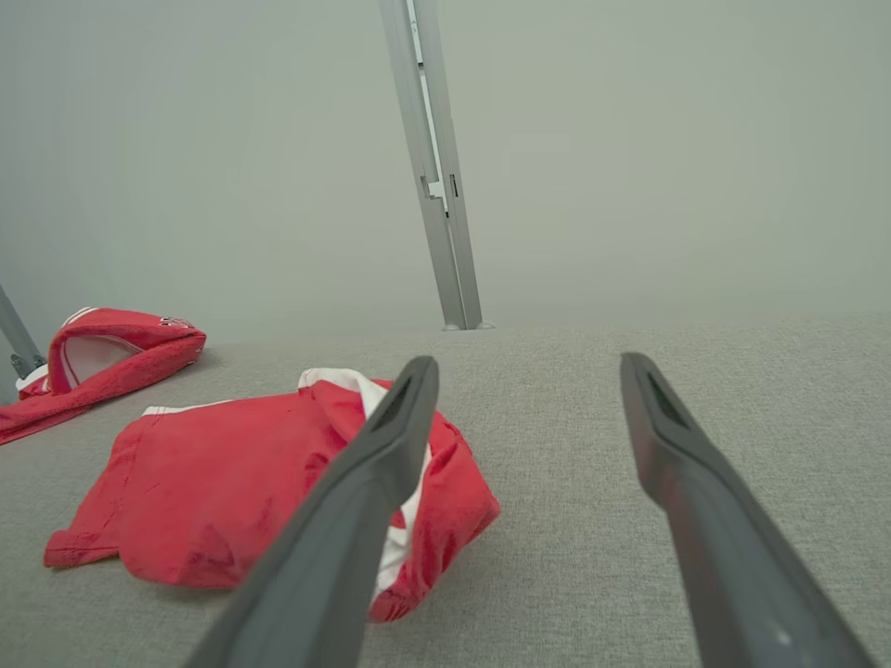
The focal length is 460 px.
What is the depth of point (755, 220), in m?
0.70
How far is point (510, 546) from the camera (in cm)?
24.6
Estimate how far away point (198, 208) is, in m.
0.81
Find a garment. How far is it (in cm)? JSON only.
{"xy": [118, 349], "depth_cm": 47.4}
